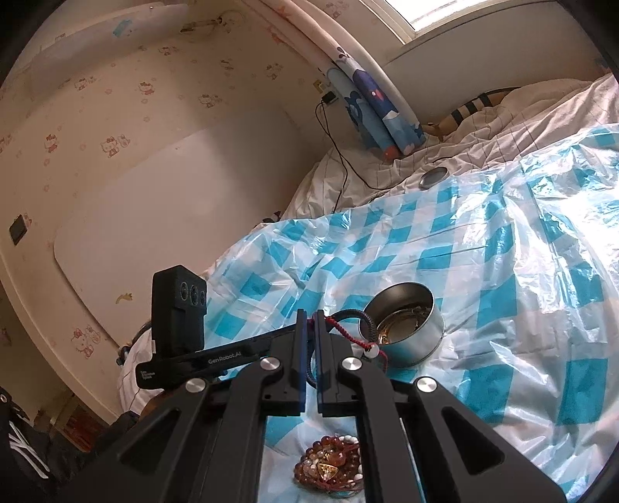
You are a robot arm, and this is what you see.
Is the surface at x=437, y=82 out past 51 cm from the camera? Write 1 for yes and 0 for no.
1
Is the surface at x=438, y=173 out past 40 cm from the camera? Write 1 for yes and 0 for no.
1
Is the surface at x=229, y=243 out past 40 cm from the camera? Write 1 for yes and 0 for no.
1
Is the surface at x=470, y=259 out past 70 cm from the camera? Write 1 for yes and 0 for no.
0
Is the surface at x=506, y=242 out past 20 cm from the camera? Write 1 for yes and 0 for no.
1
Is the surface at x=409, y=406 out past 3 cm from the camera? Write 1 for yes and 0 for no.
1
